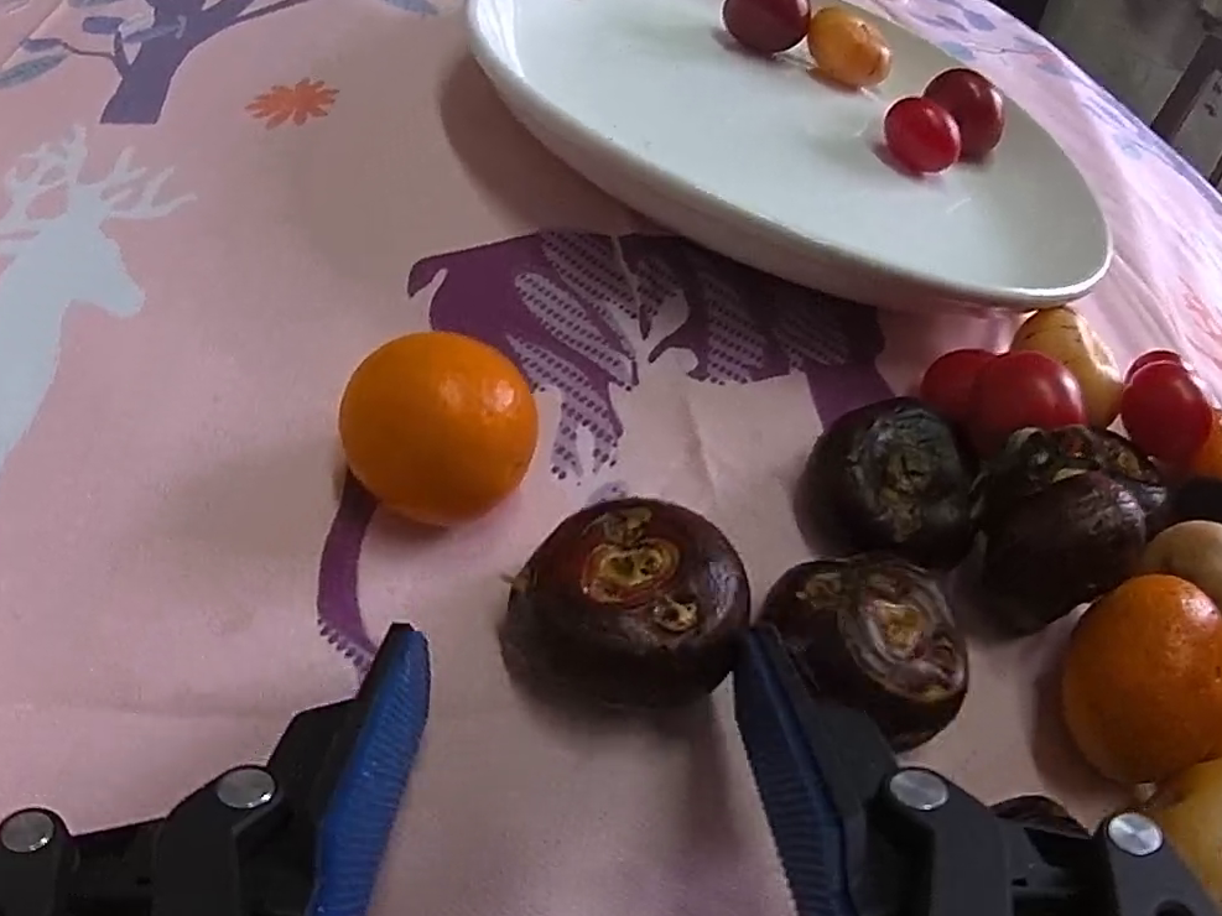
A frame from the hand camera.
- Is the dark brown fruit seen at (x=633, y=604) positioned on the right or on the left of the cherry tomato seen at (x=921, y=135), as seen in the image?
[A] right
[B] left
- [B]
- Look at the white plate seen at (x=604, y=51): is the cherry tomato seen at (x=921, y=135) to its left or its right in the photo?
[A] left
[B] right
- [B]
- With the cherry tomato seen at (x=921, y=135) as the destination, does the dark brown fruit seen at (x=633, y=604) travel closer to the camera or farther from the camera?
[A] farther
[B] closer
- [A]
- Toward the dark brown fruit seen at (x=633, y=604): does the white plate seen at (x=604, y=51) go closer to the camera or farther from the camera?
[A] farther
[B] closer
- [B]
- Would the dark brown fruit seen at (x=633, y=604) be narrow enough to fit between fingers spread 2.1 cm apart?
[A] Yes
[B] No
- [B]
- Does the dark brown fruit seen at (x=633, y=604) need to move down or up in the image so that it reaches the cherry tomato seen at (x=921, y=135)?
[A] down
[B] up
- [B]
